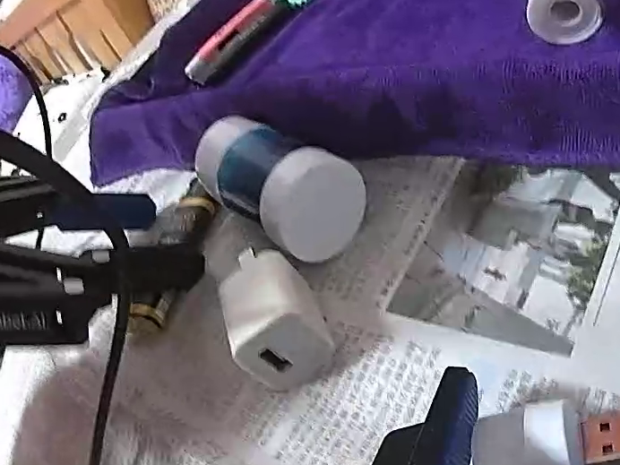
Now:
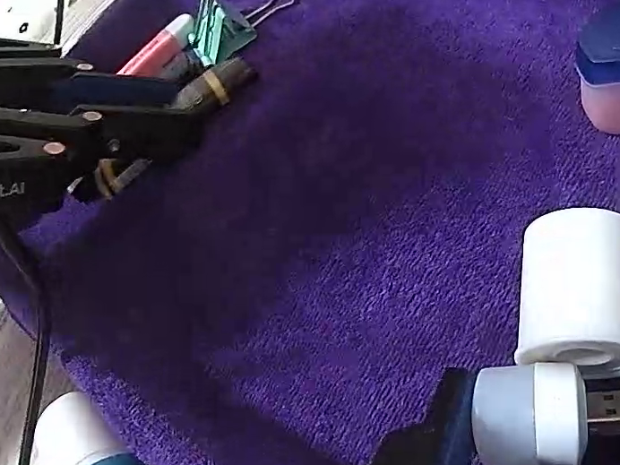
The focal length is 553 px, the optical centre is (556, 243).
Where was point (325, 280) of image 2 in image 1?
[411, 49]
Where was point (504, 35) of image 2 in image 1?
out of view
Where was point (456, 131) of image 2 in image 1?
out of view
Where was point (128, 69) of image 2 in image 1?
[235, 19]
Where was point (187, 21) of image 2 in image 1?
out of view
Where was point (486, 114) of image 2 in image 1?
out of view
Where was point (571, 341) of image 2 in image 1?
out of view
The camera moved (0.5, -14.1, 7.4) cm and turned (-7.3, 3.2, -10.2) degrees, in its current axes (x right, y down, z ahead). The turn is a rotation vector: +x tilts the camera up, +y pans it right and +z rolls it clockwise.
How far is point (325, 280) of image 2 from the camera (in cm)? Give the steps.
In image 1: (411, 49)
Lens distortion: too large to triangulate
Estimated depth ≈ 14.7 cm
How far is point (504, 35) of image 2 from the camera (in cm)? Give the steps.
In image 1: out of view, so can't triangulate
Estimated depth ≈ 18.9 cm
